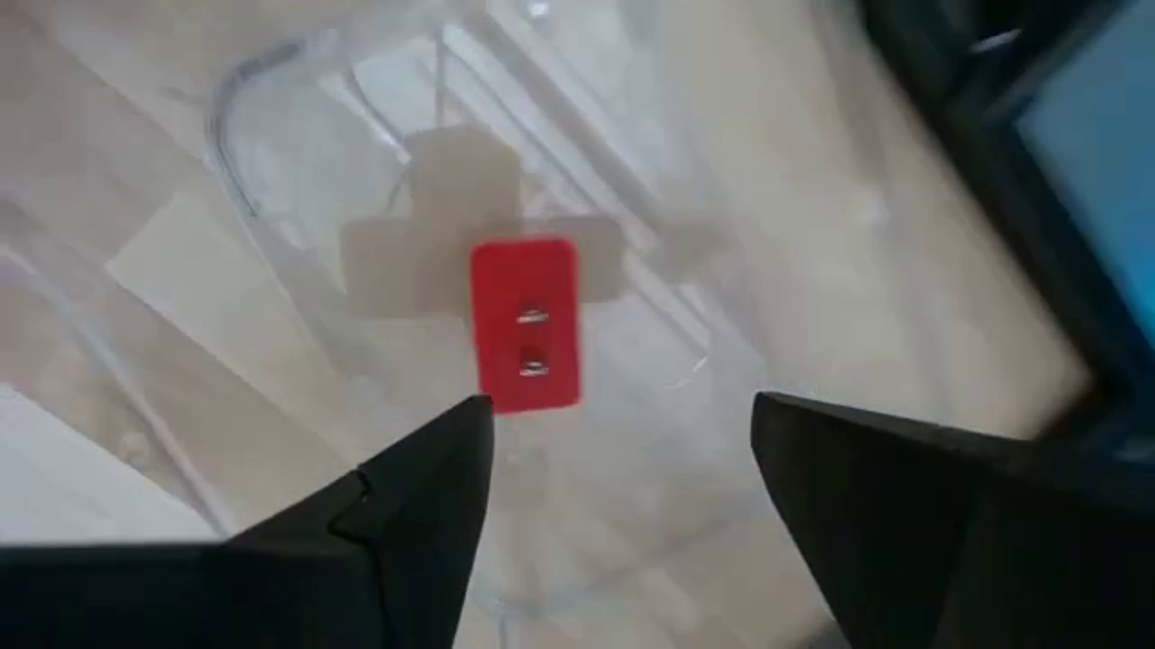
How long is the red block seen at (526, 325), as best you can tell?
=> 46mm
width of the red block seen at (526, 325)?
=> 27mm
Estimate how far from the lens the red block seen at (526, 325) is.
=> 153mm
